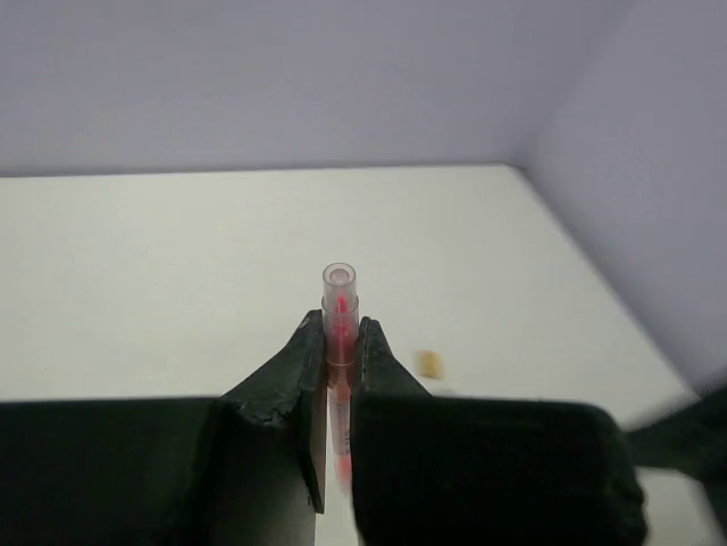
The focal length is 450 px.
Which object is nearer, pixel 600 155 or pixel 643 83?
pixel 643 83

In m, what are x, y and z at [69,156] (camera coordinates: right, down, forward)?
(-0.397, -0.163, 0.596)

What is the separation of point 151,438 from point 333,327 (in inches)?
3.59

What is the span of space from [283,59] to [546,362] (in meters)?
0.55

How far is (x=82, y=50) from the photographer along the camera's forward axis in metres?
0.50

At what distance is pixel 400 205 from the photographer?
0.76 metres

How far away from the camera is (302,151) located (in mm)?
722

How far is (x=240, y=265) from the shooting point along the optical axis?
59.2 centimetres

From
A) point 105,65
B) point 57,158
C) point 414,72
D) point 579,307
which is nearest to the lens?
point 105,65

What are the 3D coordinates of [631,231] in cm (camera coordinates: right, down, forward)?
(48.0, -8.2, 79.3)

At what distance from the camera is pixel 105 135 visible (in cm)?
59.1

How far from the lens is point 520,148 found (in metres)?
0.90

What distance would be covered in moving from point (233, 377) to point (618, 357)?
55.8 cm

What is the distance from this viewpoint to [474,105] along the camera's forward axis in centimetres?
76.2

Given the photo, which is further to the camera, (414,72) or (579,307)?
(579,307)

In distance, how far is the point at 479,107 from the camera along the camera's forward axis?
772mm

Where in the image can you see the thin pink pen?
(337, 289)

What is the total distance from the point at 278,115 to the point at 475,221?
37.2cm
